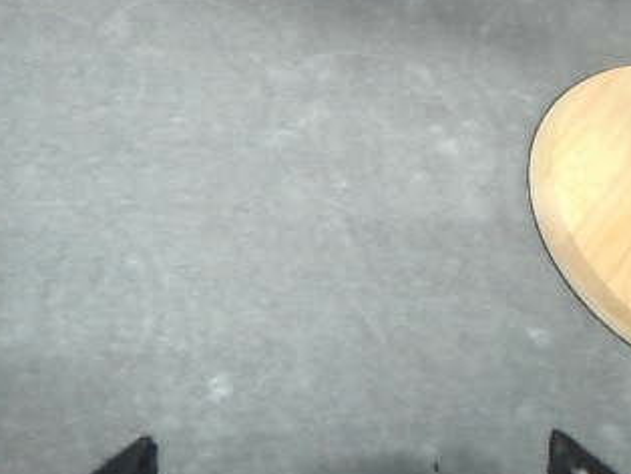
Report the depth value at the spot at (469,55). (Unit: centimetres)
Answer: About 41.2 cm.
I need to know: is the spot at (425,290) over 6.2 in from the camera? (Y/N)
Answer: Y.
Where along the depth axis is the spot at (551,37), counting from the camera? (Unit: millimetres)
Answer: About 429 mm.
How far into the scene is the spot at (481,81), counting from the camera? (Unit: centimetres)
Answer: About 40.6 cm.
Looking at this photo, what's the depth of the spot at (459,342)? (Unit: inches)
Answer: About 13.4 in.
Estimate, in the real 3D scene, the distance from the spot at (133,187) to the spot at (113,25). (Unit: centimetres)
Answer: About 7.7 cm.
